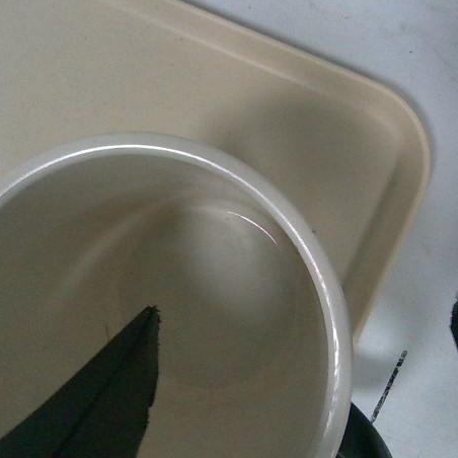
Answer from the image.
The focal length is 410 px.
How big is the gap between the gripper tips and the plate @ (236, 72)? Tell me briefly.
Measured from the fingertips, the plate @ (236, 72) is 4.7 inches away.

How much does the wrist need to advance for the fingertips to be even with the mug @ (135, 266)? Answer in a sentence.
Along where the gripper points, the separation between its tips and the mug @ (135, 266) is 2.4 inches.

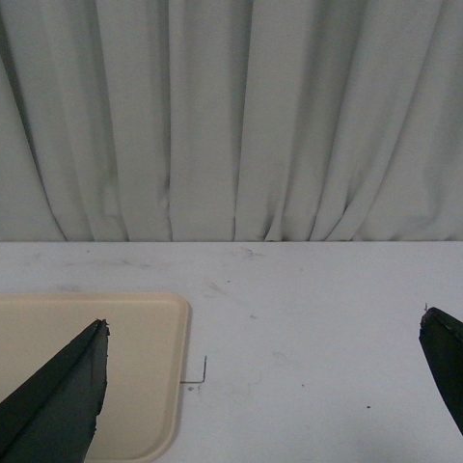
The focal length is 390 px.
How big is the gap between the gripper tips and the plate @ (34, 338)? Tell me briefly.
Measured from the fingertips, the plate @ (34, 338) is 16.9 inches away.

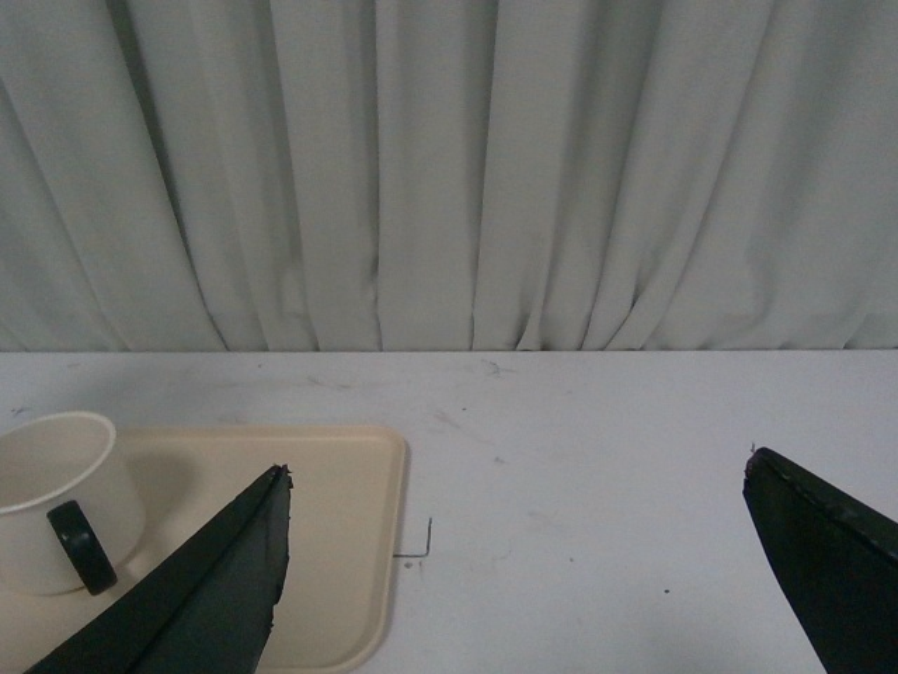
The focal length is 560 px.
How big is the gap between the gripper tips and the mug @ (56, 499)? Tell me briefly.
Measured from the fingertips, the mug @ (56, 499) is 13.0 inches away.

